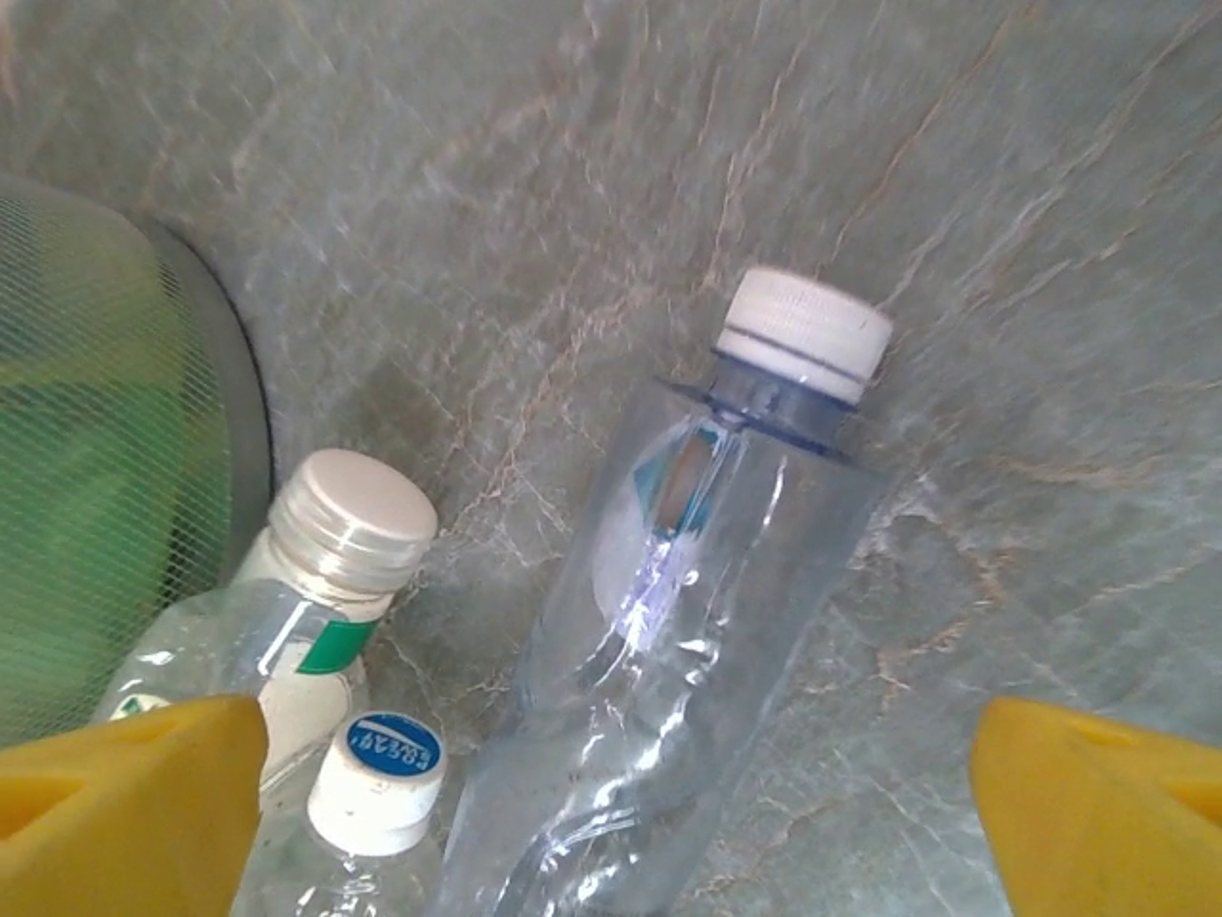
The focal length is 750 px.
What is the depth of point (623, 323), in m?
0.200
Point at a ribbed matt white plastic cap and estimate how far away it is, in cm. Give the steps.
Location: (791, 325)
Opposite edges: (732, 302), (879, 361)
Span in the image = √((879 - 732)² + (361 - 302)²) = 158 px
Physical span ≈ 3.0 cm
Depth = focal length · physical span / span in the image = 750 · 3.0 / 158 = 14.2 cm
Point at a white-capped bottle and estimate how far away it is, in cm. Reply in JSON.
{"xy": [281, 635], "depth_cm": 19.5}
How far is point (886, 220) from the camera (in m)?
0.172
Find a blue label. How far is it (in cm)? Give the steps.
Location: (388, 744)
Opposite edges: (349, 727), (436, 762)
Span in the image = √((436 - 349)² + (762 - 727)²) = 94 px
Physical span ≈ 2.4 cm
Depth = focal length · physical span / span in the image = 750 · 2.4 / 94 = 19.1 cm
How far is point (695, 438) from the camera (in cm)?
13.5
